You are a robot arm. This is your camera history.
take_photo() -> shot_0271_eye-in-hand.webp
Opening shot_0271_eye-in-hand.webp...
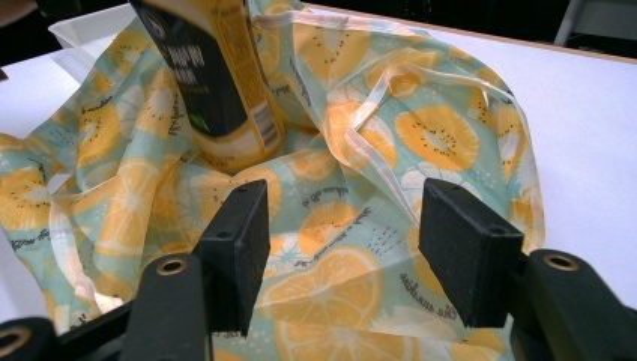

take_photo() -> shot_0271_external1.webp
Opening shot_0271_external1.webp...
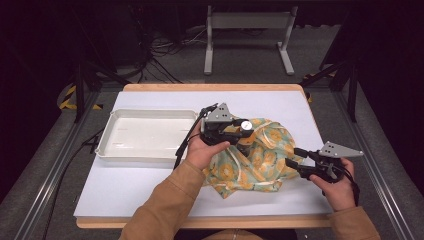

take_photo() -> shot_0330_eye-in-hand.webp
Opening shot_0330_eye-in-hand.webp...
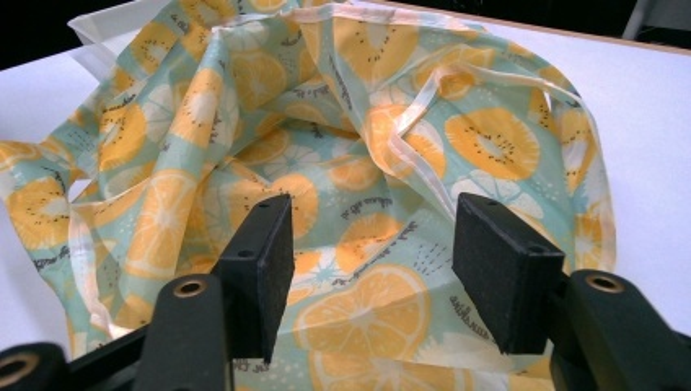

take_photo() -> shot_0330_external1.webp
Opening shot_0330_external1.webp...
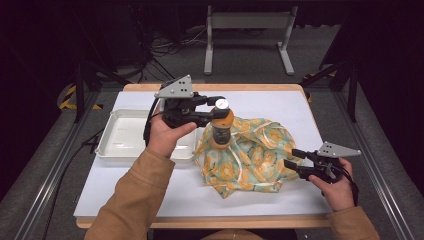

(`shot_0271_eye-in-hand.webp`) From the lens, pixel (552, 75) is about 30cm away.
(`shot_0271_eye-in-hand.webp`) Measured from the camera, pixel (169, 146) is 18cm away.
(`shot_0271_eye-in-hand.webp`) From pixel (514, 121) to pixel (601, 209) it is 8cm.
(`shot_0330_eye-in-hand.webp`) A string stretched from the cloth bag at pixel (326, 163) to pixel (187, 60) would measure 11cm.
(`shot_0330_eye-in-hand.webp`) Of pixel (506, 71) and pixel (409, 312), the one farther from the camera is pixel (506, 71).
